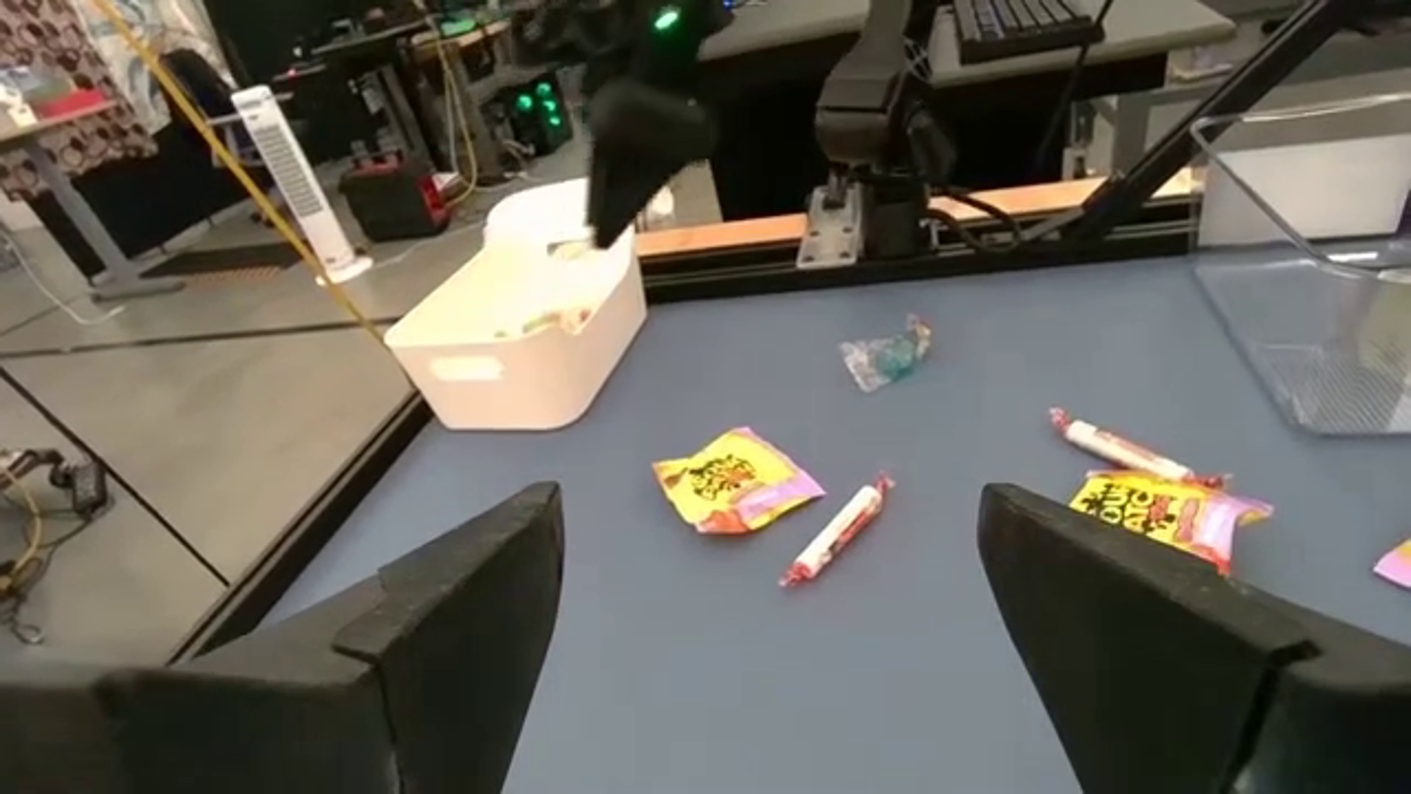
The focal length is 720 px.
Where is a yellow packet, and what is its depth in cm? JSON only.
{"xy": [733, 486], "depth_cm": 40.6}
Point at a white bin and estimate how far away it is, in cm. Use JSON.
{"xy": [501, 384], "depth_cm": 49.5}
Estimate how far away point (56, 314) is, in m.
4.16
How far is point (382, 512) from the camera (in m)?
0.48
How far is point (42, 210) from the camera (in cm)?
407.7
